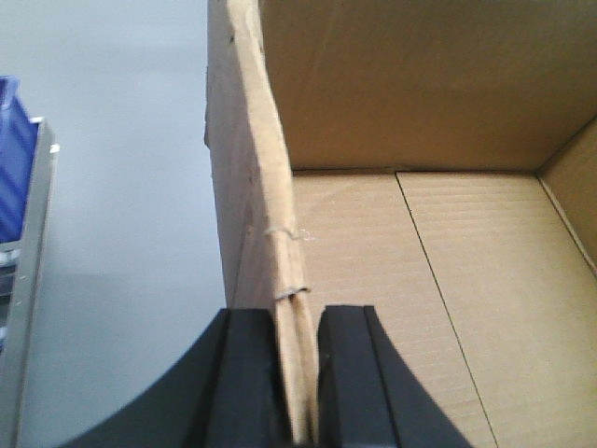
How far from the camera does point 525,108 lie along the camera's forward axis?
1.160ft

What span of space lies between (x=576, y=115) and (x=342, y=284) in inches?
9.37

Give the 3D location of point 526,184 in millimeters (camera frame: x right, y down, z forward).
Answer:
(213, -17, 412)

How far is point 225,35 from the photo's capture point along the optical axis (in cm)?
14.3

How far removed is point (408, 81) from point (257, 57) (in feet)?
0.67

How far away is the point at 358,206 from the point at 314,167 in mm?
47

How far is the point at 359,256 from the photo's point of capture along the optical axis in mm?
338

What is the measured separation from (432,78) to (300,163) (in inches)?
4.36

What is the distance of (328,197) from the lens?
37.1cm

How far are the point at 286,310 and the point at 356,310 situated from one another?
1.7 cm

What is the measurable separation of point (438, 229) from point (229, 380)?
317 mm

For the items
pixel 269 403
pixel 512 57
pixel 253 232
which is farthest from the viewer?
pixel 512 57

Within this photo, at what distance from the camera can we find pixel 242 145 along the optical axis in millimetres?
128

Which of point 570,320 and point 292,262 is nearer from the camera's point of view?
point 292,262

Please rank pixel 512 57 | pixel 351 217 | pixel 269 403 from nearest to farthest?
pixel 269 403
pixel 512 57
pixel 351 217

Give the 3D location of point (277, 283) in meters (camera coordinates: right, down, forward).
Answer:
(-0.002, 0.017, 0.096)

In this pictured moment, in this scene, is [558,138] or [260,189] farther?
[558,138]

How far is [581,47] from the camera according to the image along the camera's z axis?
0.31 metres

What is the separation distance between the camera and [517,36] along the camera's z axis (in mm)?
288

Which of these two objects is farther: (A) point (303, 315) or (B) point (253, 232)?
(B) point (253, 232)

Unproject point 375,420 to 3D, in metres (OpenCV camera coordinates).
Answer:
(0.013, 0.033, 0.070)

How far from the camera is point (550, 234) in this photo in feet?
1.28

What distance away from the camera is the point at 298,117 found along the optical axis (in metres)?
0.32
